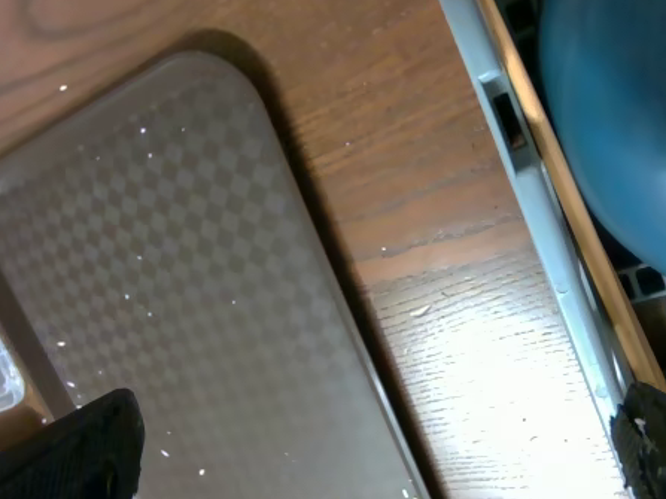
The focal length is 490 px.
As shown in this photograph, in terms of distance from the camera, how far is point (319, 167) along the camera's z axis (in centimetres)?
28.0

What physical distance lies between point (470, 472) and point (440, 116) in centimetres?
22.1

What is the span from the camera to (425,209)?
0.26m

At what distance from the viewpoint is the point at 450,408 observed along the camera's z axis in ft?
0.96

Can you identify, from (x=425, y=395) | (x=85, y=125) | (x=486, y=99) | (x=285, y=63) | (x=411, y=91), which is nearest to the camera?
(x=486, y=99)

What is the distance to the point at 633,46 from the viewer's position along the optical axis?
130 mm

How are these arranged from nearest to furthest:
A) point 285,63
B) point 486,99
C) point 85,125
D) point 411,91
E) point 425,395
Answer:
point 486,99 → point 411,91 → point 285,63 → point 425,395 → point 85,125

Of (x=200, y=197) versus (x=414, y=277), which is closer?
(x=414, y=277)

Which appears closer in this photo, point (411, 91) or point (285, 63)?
point (411, 91)

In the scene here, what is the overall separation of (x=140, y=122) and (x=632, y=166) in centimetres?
28.0

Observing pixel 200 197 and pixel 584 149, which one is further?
pixel 200 197

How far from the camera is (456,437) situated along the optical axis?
297 millimetres

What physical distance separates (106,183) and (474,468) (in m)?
0.31

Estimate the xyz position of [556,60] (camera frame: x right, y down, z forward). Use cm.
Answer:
(7.1, -6.0, 14.8)

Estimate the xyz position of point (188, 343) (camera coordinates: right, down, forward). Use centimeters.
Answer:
(-10.2, 6.7, 35.4)

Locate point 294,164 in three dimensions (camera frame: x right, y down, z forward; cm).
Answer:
(-2.2, -5.0, 28.6)

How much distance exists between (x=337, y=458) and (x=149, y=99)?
26.5 cm

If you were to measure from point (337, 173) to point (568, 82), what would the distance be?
0.490 ft

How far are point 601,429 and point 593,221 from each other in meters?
0.15

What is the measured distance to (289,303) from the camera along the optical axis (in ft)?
1.02

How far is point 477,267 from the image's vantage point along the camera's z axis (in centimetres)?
26.1

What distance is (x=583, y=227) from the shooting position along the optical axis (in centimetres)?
16.7

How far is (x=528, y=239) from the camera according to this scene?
246 mm
